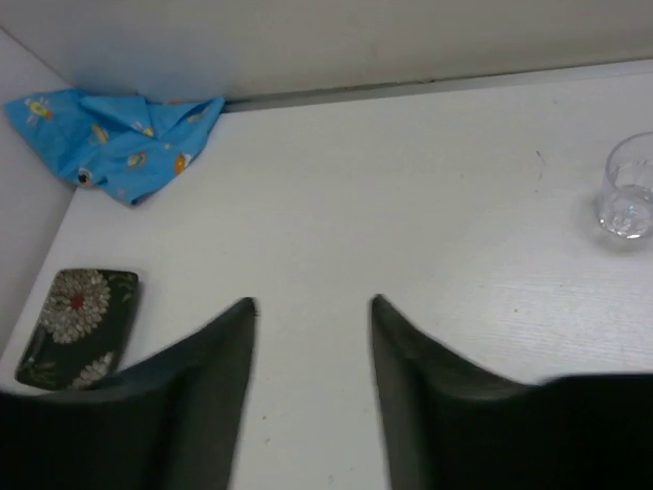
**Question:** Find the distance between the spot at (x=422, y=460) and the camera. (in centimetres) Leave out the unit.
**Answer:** 6.7

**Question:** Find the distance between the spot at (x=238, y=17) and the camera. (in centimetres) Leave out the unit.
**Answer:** 61.0

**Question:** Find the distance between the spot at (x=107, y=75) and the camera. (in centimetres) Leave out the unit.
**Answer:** 78.6

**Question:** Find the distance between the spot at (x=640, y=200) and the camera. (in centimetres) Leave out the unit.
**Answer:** 45.6

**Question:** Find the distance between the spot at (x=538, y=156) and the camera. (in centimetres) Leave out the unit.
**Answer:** 52.0

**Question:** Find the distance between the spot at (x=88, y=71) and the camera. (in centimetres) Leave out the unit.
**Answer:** 78.7

